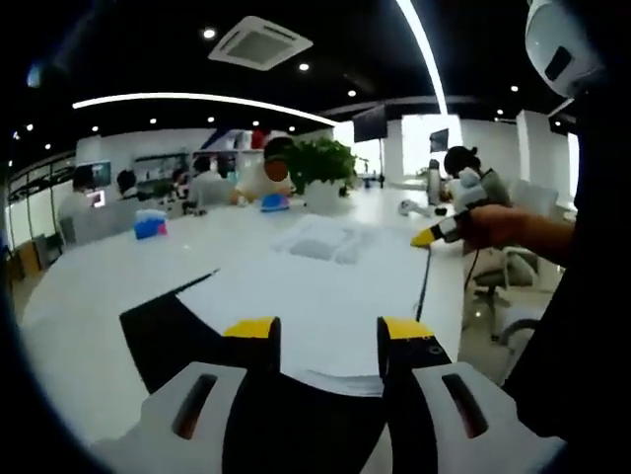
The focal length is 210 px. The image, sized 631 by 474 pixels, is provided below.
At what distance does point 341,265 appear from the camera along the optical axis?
33.1 centimetres

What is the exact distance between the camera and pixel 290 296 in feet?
0.829

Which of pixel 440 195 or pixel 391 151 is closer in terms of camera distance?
pixel 440 195

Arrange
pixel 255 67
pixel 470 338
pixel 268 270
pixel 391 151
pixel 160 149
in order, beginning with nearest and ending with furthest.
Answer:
pixel 268 270, pixel 470 338, pixel 255 67, pixel 160 149, pixel 391 151

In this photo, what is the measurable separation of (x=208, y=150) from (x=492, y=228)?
5851mm

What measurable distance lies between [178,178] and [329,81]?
11.753ft

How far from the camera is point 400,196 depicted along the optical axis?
1326 mm

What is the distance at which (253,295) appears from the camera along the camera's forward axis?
0.253 m

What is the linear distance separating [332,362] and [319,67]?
4240 millimetres

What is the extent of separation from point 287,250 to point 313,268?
96 mm

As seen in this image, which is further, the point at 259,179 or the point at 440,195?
the point at 259,179

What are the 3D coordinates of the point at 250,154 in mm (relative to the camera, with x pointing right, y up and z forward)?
(-1900, 1958, 4851)

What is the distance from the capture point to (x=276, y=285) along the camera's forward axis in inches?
11.01

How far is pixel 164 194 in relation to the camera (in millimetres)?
2475

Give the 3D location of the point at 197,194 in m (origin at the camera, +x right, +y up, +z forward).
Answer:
(-1.470, 0.428, 2.058)

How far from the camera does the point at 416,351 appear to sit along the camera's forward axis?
0.068m

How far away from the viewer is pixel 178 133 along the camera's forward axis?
12.524 ft

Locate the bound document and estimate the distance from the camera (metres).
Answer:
[315,296], 0.252 metres
